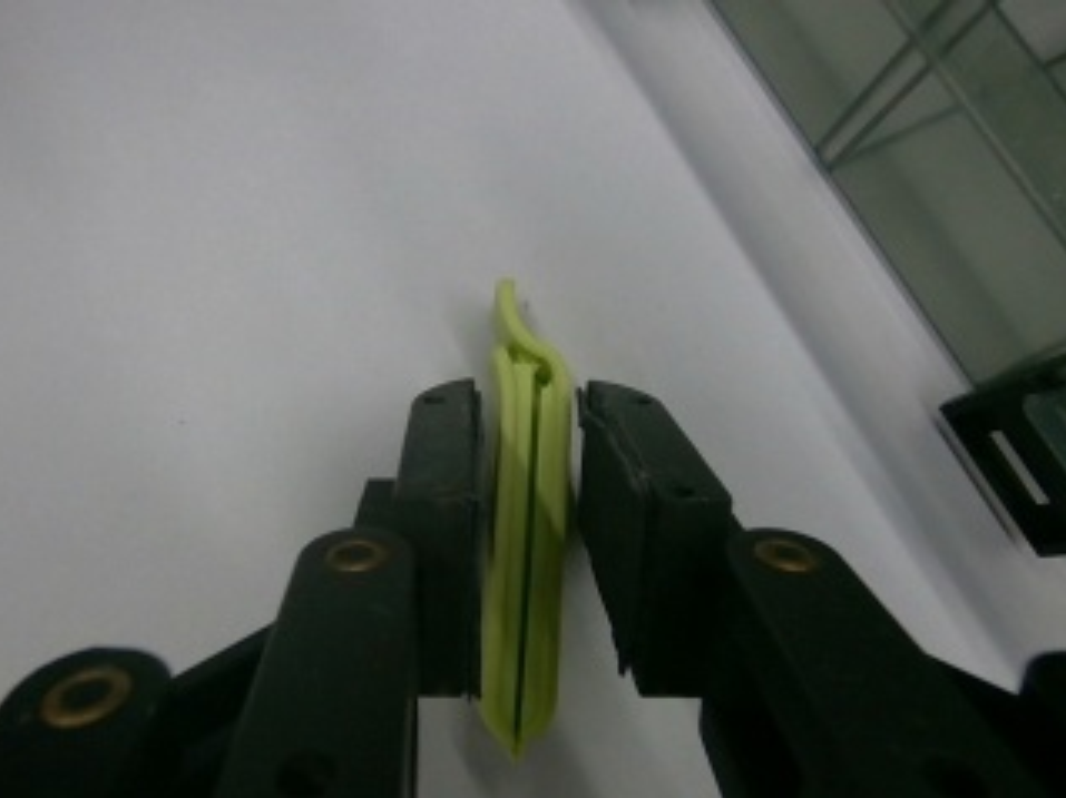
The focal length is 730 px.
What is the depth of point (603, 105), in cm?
13.2
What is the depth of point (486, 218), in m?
0.126
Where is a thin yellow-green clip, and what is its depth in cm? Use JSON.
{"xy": [516, 616], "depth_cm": 8.6}
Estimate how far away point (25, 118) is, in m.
0.126
